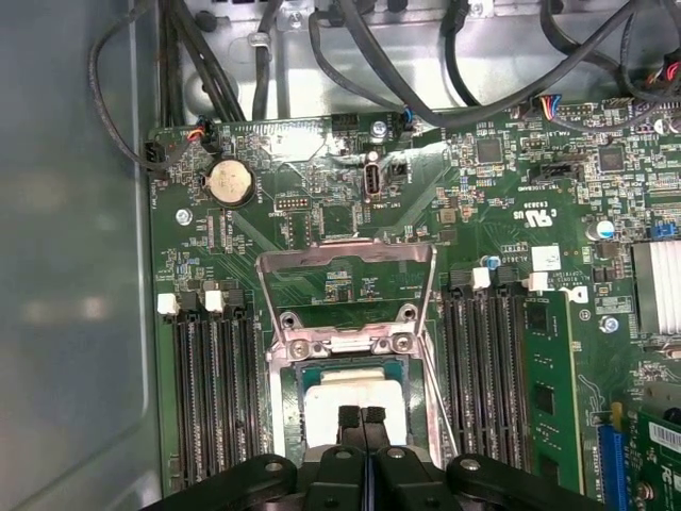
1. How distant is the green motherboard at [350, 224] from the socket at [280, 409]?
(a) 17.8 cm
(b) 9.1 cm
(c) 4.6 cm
b
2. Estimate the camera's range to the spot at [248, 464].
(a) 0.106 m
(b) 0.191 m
a
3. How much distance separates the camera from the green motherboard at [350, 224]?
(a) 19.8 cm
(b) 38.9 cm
a
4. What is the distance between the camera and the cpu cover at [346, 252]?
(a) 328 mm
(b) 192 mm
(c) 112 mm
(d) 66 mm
b
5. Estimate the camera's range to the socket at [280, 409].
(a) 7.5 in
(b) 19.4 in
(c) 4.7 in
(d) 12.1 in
a
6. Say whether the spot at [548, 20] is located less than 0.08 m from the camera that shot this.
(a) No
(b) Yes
a
